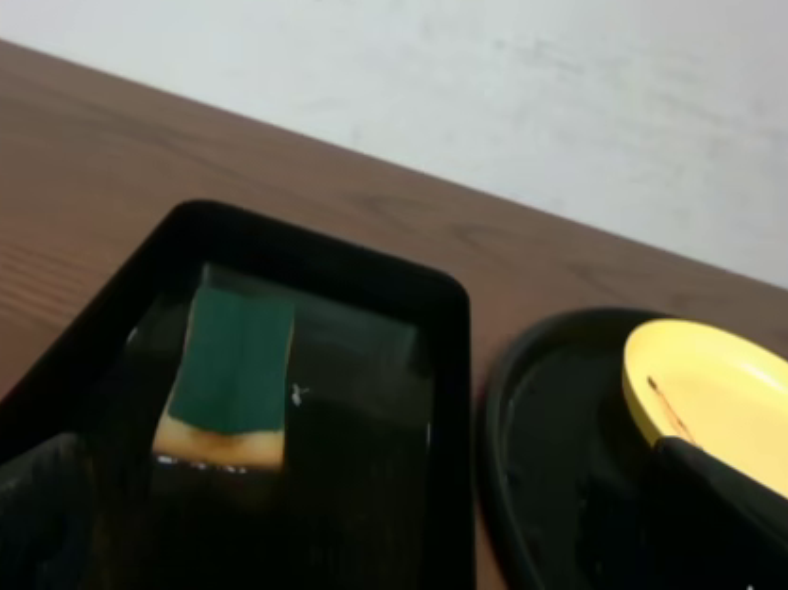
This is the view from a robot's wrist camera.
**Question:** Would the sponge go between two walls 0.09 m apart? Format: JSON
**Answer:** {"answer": true}

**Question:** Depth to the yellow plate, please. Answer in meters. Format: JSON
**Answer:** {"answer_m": 0.43}

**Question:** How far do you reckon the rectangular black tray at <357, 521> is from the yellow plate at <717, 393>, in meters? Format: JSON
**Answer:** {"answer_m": 0.30}

